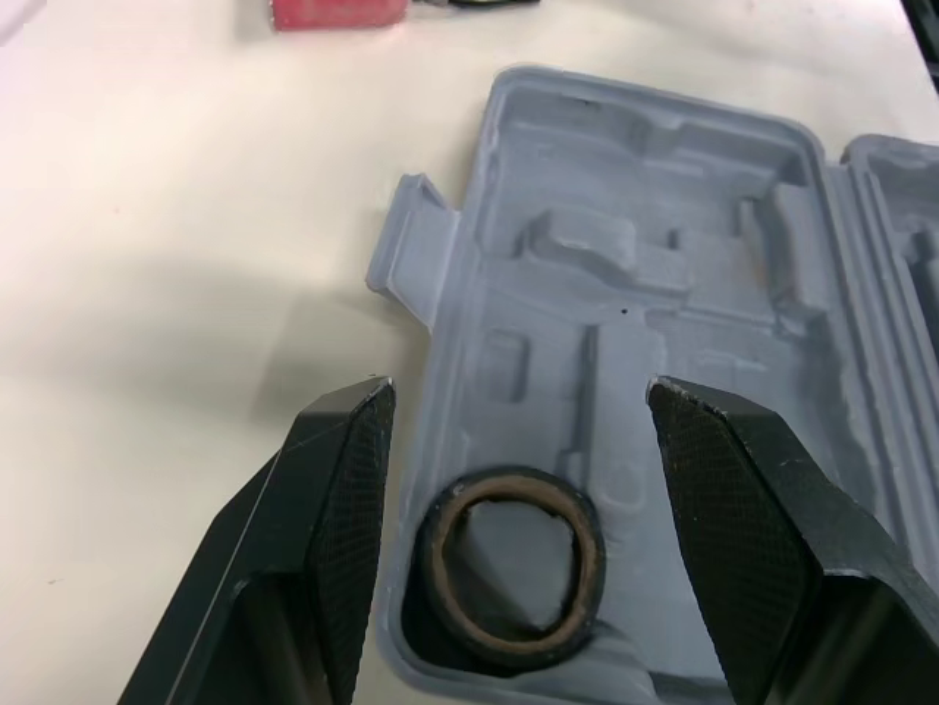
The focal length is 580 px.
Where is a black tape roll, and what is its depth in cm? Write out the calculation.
Pixel: (530, 485)
Edge pixels: (512, 467), (512, 667)
Apparent size = 667 − 467 = 200 px
True size ≈ 4.2 cm
Depth = focal length × true size ÷ apparent size = 580 × 4.2 ÷ 200 = 12.2 cm
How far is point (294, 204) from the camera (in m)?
0.186
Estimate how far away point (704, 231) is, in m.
0.188
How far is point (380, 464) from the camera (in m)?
0.101
